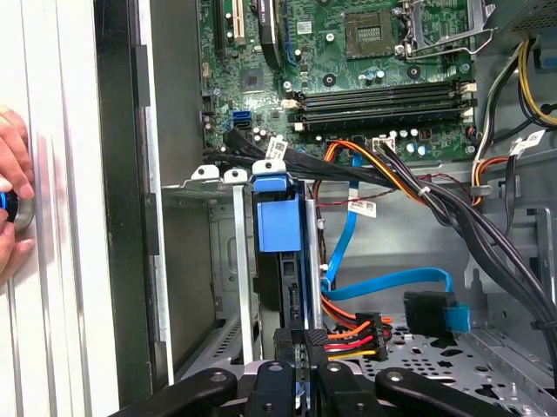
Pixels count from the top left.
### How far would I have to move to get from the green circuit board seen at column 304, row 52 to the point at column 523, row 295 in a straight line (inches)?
10.2 in

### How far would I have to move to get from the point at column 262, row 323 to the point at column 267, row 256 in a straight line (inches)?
1.4 in

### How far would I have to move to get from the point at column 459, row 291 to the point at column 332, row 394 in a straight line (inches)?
10.9 in

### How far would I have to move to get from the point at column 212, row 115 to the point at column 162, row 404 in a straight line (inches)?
10.9 in

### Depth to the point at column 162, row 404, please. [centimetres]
9.1 cm

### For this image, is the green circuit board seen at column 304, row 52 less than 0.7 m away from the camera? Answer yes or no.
yes

